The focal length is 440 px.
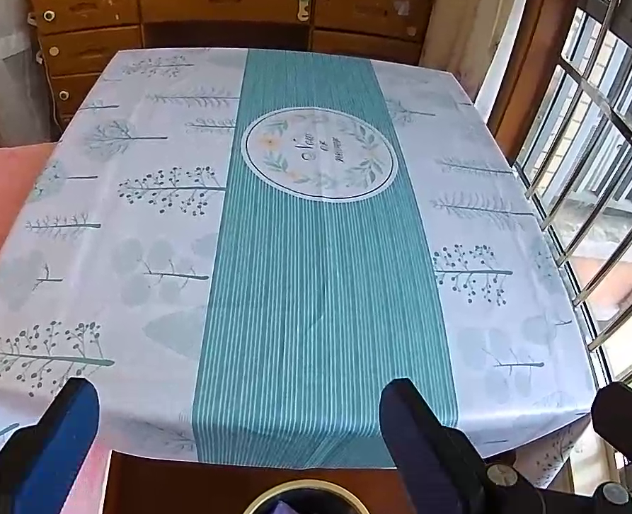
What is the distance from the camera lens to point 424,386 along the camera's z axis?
1.216ft

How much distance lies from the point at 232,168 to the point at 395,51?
3.035 ft

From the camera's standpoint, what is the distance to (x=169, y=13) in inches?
41.13

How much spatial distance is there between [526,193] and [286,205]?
2.948 feet

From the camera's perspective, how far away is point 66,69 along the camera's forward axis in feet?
3.653

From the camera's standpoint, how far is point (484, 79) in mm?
925

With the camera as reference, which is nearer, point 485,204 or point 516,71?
point 485,204

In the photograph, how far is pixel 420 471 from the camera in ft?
0.293

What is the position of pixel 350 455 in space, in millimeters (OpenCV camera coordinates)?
(39, 188, 387)

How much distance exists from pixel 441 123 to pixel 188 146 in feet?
1.286

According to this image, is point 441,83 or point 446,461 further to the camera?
point 441,83

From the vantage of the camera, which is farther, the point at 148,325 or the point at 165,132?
the point at 165,132

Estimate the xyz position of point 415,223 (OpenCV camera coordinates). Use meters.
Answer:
(0.116, -0.039, 0.497)

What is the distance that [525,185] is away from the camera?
1.129 metres

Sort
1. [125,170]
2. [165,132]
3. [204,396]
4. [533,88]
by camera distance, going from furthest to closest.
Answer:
[533,88] > [165,132] > [125,170] > [204,396]

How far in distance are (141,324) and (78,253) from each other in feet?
0.379

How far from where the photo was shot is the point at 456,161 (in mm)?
594

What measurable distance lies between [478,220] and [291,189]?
23.7 centimetres

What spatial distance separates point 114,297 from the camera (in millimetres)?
375

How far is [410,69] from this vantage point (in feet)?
2.533

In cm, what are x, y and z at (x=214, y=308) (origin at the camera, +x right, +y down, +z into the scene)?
(-9.2, 4.7, 38.7)

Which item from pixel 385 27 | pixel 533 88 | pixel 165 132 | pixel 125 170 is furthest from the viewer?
pixel 385 27

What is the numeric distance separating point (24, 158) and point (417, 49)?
1096mm
